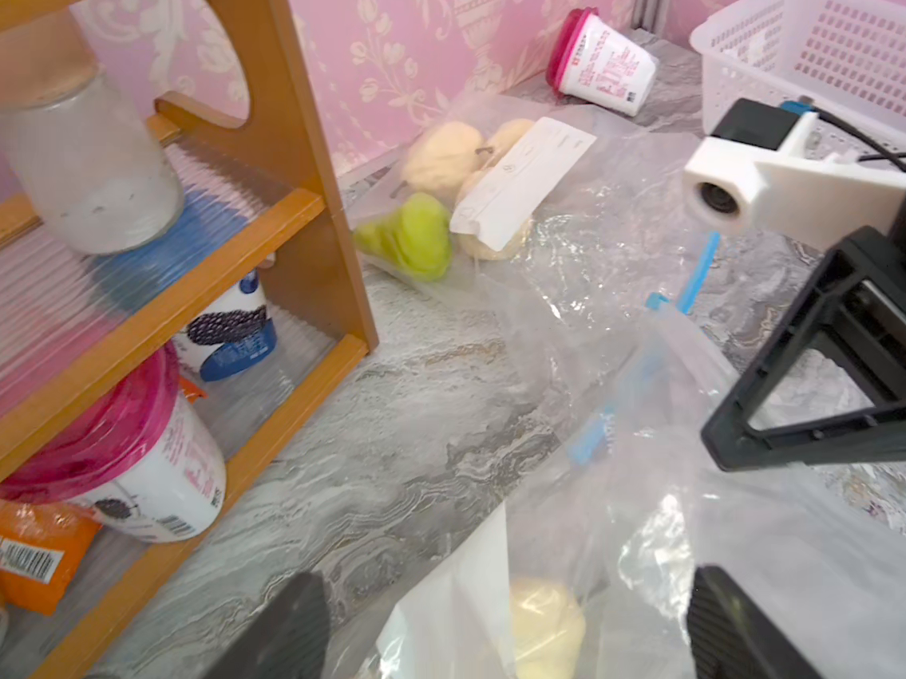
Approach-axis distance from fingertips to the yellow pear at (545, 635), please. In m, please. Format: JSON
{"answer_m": 0.098}
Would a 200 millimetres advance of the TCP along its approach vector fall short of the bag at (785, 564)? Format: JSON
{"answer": false}
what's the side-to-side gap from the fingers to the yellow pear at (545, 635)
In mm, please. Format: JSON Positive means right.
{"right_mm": 17}
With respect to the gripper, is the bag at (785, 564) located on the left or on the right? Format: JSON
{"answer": "right"}
